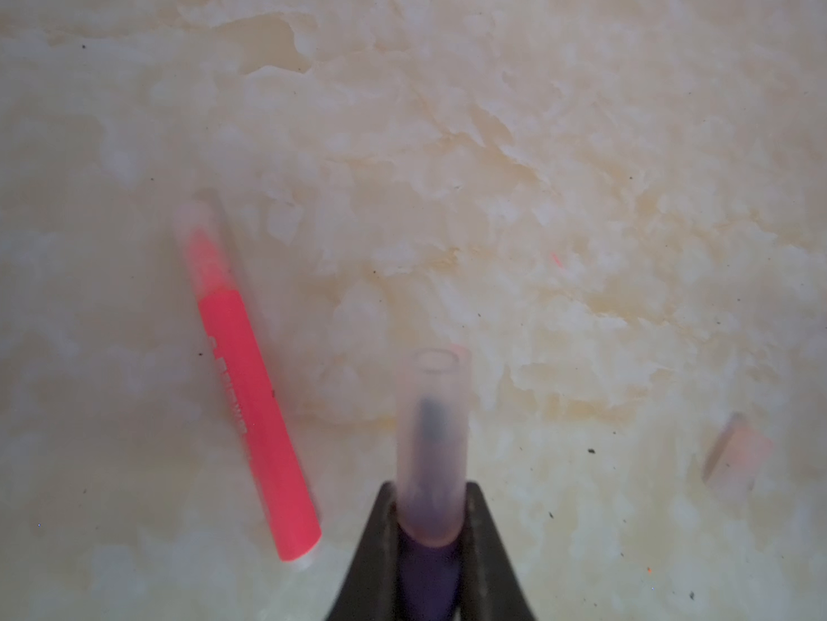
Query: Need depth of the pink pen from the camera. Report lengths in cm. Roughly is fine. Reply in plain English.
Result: The depth is 14 centimetres.
